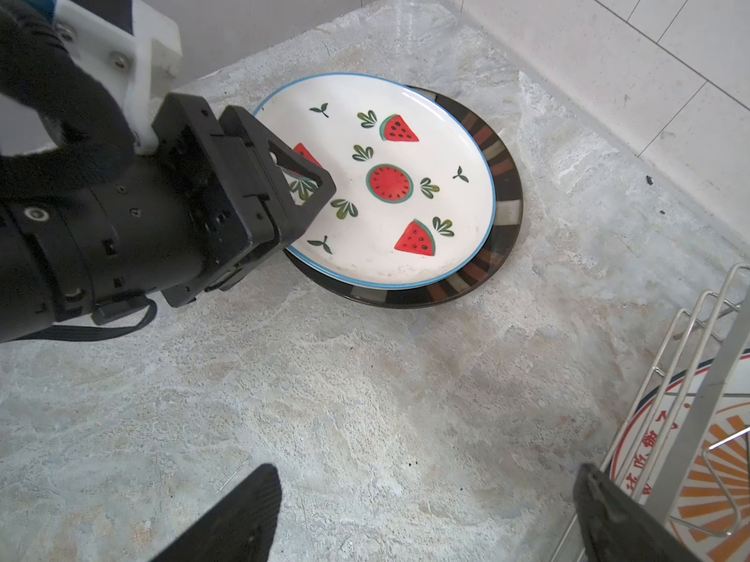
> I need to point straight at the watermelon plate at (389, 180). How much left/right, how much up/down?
Move the gripper 22 mm to the left and 53 mm up.
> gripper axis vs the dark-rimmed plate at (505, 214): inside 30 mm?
no
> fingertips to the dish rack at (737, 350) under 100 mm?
no
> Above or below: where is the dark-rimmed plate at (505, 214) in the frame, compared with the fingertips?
In the frame, the dark-rimmed plate at (505, 214) is above the fingertips.
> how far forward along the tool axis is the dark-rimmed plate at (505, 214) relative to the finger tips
221 mm ahead.
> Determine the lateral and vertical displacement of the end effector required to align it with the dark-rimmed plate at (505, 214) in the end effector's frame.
To center the dark-rimmed plate at (505, 214) on the tool axis, the gripper moves 81 mm to the right and 26 mm up.
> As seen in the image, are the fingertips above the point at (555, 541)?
Yes.
